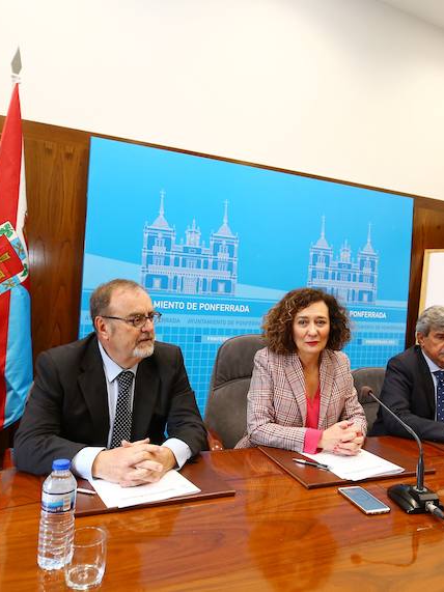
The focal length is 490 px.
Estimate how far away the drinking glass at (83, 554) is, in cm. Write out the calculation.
Opposite edges: (91, 526), (82, 590)
Real size ≈ 12.2 cm
Size in the image = √((91 - 82)² + (590 - 526)²) = 65 px
Depth = focal length × real size / size in the image = 490 × 12.2 / 65 = 92.0 cm
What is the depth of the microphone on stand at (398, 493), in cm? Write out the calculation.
Opposite edges: (370, 388), (413, 514)
Real size ≈ 35.5 cm
Size in the image = √((413 - 370)² + (514 - 388)²) = 133 px
Depth = focal length × real size / size in the image = 490 × 35.5 / 133 = 130.8 cm
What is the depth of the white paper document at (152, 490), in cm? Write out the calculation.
Opposite edges: (98, 497), (196, 485)
Real size ≈ 25.4 cm
Size in the image = √((196 - 98)² + (497 - 485)²) = 99 px
Depth = focal length × real size / size in the image = 490 × 25.4 / 99 = 125.7 cm
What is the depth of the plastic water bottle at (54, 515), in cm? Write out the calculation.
Opposite edges: (61, 458), (53, 571)
Real size ≈ 22.9 cm
Size in the image = √((61 - 53)² + (571 - 458)²) = 113 px
Depth = focal length × real size / size in the image = 490 × 22.9 / 113 = 99.3 cm
